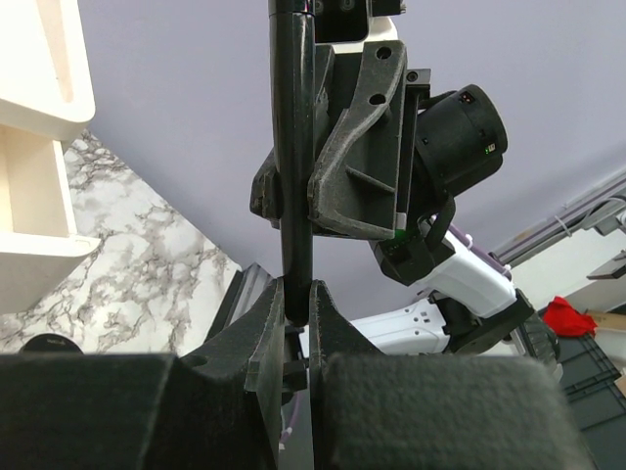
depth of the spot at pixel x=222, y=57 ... 612 millimeters
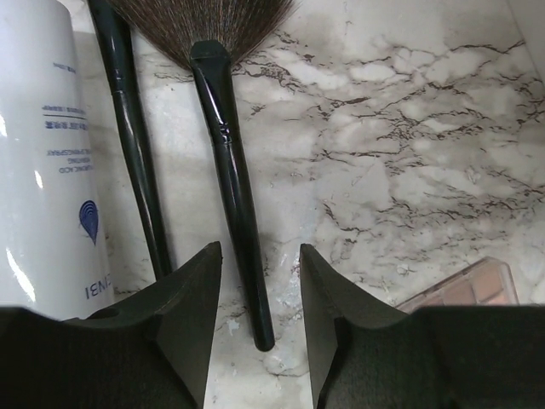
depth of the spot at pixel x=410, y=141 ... 182 millimeters
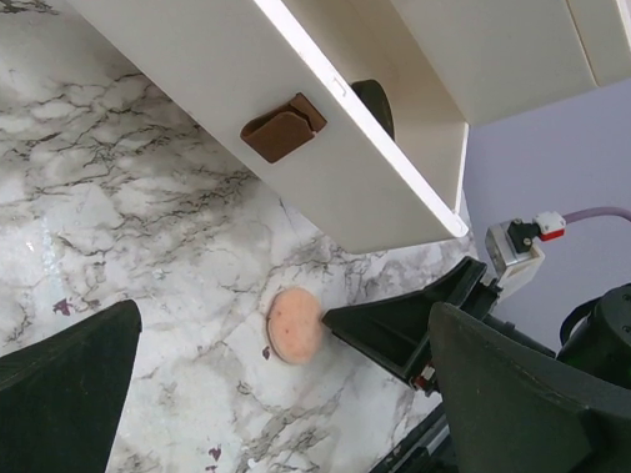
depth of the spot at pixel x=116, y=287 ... 281 millimeters
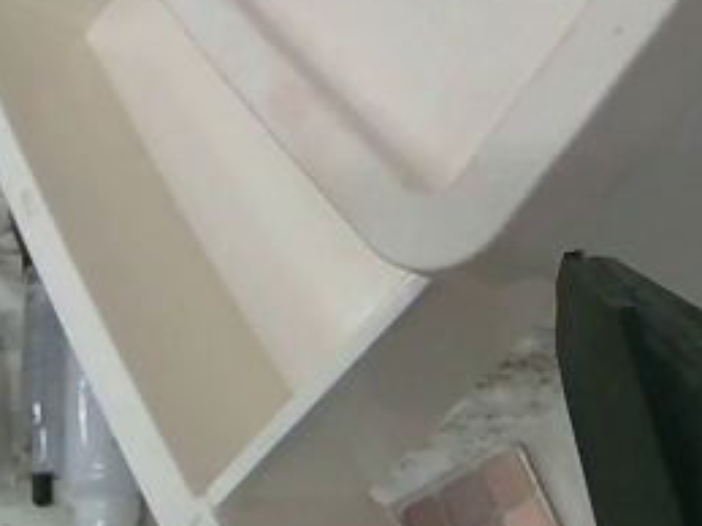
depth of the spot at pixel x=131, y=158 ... 388 millimeters
